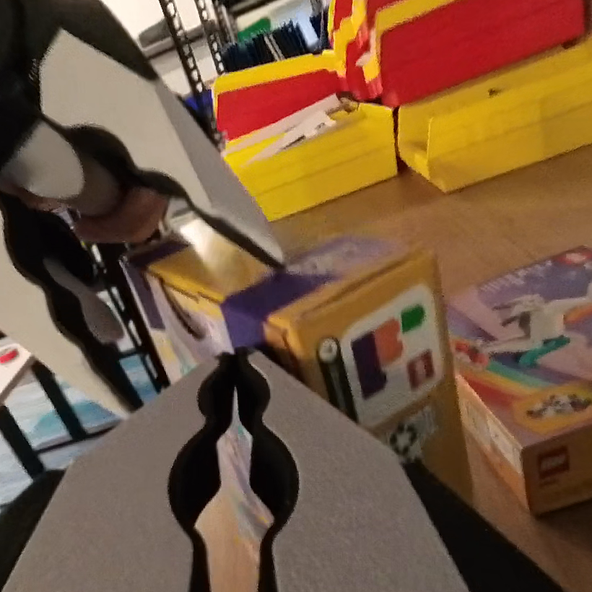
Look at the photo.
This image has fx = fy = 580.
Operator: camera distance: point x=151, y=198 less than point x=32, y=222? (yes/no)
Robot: no
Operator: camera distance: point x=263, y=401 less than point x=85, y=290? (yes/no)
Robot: yes
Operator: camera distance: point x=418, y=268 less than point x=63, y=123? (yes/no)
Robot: yes
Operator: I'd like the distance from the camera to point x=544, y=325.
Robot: 38.0 centimeters
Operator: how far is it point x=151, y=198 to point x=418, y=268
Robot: 14.2 centimeters
